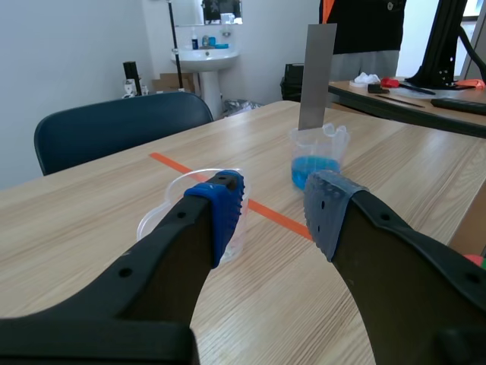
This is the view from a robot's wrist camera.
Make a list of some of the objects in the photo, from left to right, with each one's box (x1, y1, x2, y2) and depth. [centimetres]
dark blue chair: [34, 92, 213, 176], 65.8 cm
clear plastic cup: [137, 169, 251, 263], 33.8 cm
orange tape strip: [150, 153, 312, 240], 41.4 cm
cardboard box: [152, 73, 195, 93], 253.8 cm
white pedestal sink: [179, 48, 239, 119], 240.8 cm
clear plastic cup: [289, 123, 350, 190], 43.9 cm
grey metal ruler: [298, 24, 337, 130], 38.4 cm
white crumpled tissue: [349, 72, 380, 87], 108.8 cm
red cloth: [380, 78, 399, 88], 108.9 cm
black monitor stand: [406, 0, 486, 90], 106.6 cm
black keyboard: [431, 98, 486, 116], 80.7 cm

